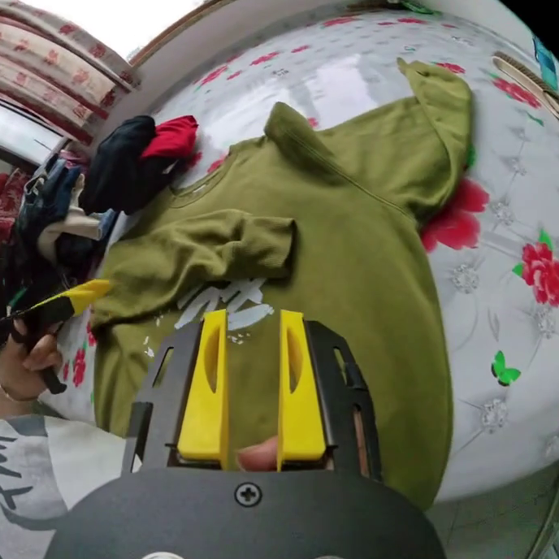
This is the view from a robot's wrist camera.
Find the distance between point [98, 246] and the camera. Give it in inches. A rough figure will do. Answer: 28
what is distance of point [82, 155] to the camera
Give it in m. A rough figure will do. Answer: 1.43
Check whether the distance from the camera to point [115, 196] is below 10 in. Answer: No
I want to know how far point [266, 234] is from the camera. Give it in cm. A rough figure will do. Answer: 32
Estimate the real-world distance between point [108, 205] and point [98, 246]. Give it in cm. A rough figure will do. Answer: 26
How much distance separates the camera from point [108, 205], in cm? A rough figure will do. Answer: 56
